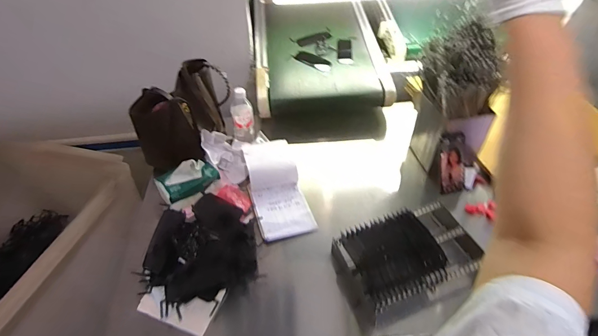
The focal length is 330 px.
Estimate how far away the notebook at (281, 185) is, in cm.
94.0
